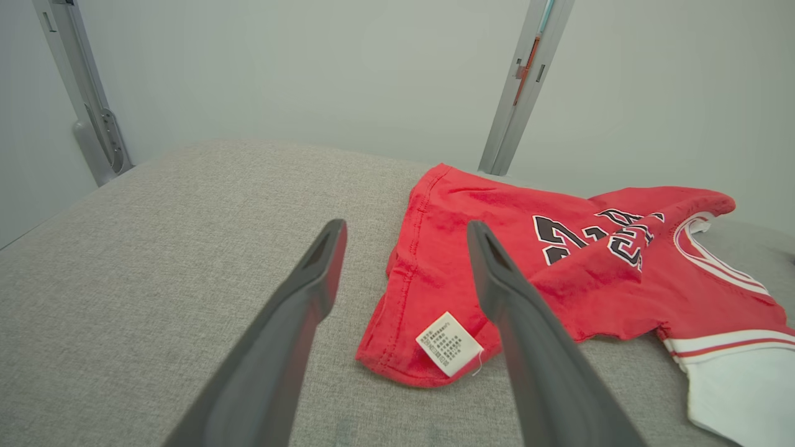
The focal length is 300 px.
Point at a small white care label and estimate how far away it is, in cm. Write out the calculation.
Location: (445, 340)
Endpoints: (431, 323), (466, 364)
Size in the image = sqrt((466 - 431)^2 + (364 - 323)^2) = 54 px
Real size: about 3.1 cm
Distance from the camera = focal length * real size / size in the image = 300 * 3.1 / 54 = 17.2 cm
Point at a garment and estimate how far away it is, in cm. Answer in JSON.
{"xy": [619, 269], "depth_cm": 26.1}
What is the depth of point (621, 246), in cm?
26.1
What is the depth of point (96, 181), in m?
0.719
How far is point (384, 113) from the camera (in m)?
0.710
